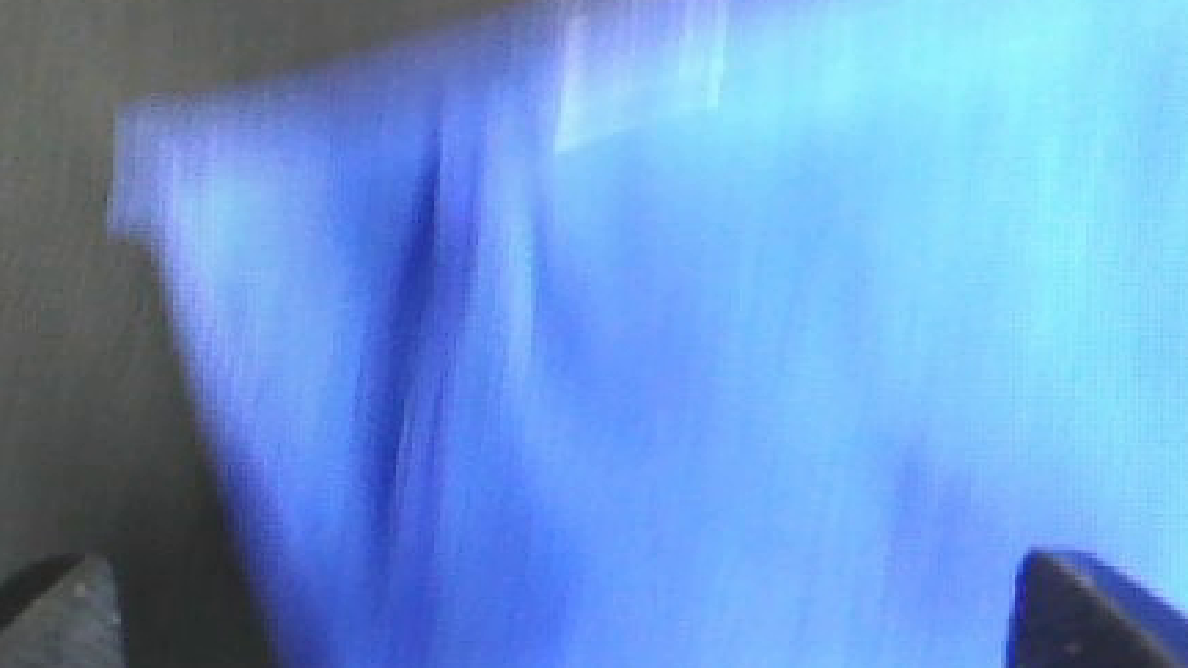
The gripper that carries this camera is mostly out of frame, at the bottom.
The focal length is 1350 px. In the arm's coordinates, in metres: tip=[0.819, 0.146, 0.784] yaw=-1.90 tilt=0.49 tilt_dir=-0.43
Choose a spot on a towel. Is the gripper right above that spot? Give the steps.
Towel: at (787, 520)
Spot straight below the gripper: (530, 592)
Offset right in the image: about 0.034 m
Offset up in the image: about 0.009 m
Image right, in the arm's axes = (cos(yaw), sin(yaw)) = (cos(-1.90), sin(-1.90)) = (-0.323, -0.946)
Image up, in the arm's axes = (-sin(yaw), cos(yaw)) = (0.946, -0.323)
Move = offset right * image right + offset up * image up = 0.034 * (-0.323, -0.946) + 0.009 * (0.946, -0.323) = (-0.002, -0.035) m
Goal = tip + move = (0.819, 0.146) + (-0.002, -0.035) = (0.817, 0.111) m
Distance to move = sqrt((-0.002)^2 + (-0.035)^2) = 0.035 m
Lined up (within 0.02 m)? 0.035 >= 0.02, so no
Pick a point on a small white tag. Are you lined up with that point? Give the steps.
Small white tag: at (639, 78)
Spot straight below the gripper: (530, 592)
Offset right in the image: about 0.014 m
Offset up in the image: about 0.070 m
Image right, in the arm's axes = (cos(yaw), sin(yaw)) = (cos(-1.90), sin(-1.90)) = (-0.323, -0.946)
Image up, in the arm's axes = (-sin(yaw), cos(yaw)) = (0.946, -0.323)
Move = offset right * image right + offset up * image up = 0.014 * (-0.323, -0.946) + 0.070 * (0.946, -0.323) = (0.062, -0.036) m
Goal = tip + move = (0.819, 0.146) + (0.062, -0.036) = (0.881, 0.110) m
Distance to move = sqrt(0.062^2 + (-0.036)^2) = 0.072 m
Lined up (within 0.02 m)? 0.072 >= 0.02, so no
